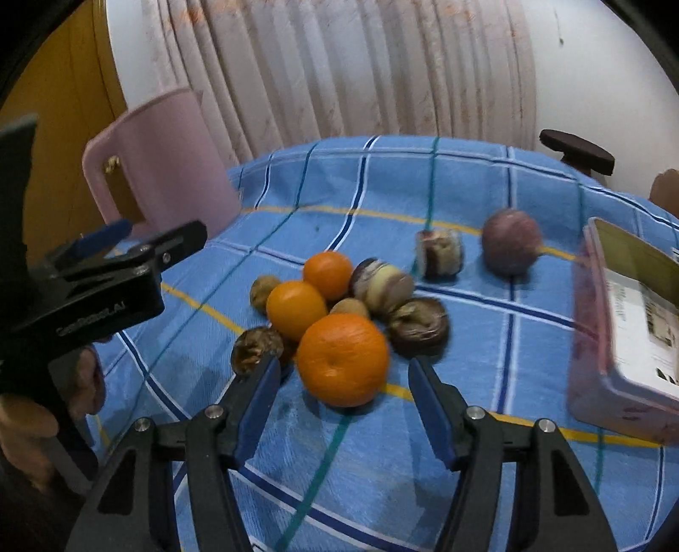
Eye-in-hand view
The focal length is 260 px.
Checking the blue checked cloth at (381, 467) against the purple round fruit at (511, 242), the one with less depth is the blue checked cloth.
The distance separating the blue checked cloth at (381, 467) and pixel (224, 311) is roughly 17 centimeters.
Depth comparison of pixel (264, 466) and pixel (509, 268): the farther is pixel (509, 268).
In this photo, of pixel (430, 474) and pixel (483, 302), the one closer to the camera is pixel (430, 474).
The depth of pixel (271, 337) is 15 centimeters.
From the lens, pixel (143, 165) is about 22 centimeters away.
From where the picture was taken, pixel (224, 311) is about 20 centimeters away.
